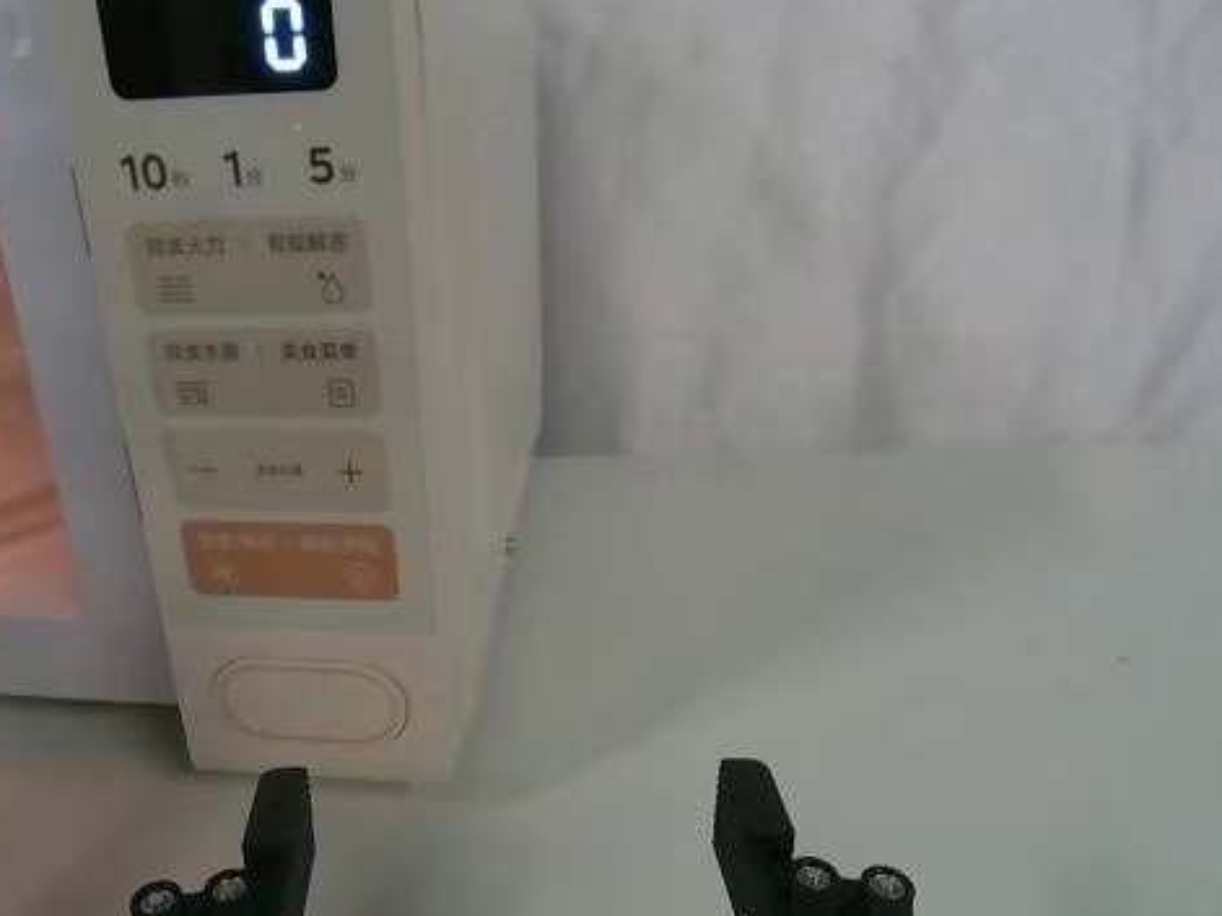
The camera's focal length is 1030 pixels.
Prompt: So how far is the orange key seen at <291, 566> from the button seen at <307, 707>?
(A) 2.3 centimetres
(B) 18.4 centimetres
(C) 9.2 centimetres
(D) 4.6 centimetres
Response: (D)

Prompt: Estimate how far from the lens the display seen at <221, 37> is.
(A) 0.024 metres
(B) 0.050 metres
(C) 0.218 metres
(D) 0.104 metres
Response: (C)

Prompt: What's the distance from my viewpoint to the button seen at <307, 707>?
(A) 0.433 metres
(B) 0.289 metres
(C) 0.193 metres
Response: (B)

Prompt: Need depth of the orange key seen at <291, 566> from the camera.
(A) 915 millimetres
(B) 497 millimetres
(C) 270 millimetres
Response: (C)

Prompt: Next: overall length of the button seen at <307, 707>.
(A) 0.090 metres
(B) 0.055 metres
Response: (B)

